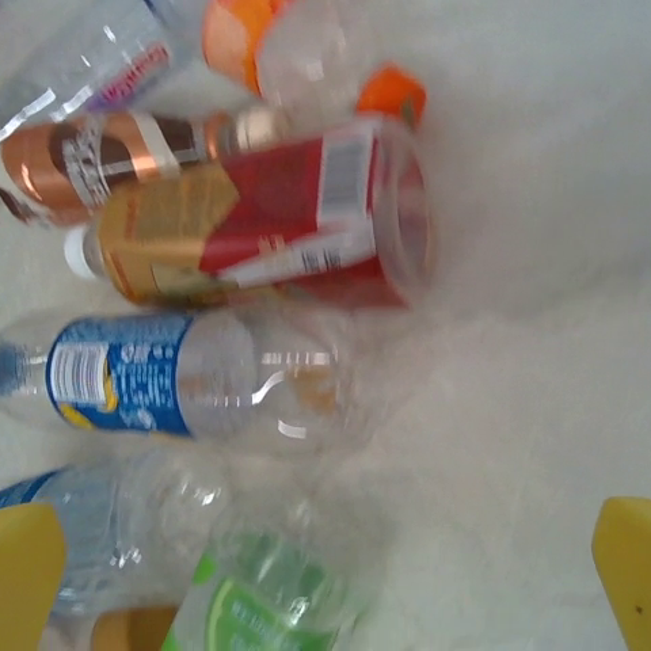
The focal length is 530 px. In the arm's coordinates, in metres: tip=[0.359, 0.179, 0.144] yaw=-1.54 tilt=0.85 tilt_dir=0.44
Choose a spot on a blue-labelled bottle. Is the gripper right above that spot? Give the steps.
Blue-labelled bottle: pixel (148, 381)
Going straight down, the gripper lands at: (465, 506)
Error right in the picture: about -0.110 m
Error up in the picture: about 0.048 m
Picture right, in the arm's axes = (cos(yaw), sin(yaw)) = (cos(-1.54), sin(-1.54)) = (0.031, -1.000)
Picture up, in the arm's axes = (-sin(yaw), cos(yaw)) = (1.000, 0.031)
Move = error right * picture right + error up * picture up = -0.110 * (0.031, -1.000) + 0.048 * (1.000, 0.031) = (0.045, 0.111) m
Goal = tip + move = (0.359, 0.179) + (0.045, 0.111) = (0.404, 0.290) m
Distance to move = sqrt(0.045^2 + 0.111^2) = 0.120 m
Lined up (within 0.02 m)? 0.120 >= 0.02, so no
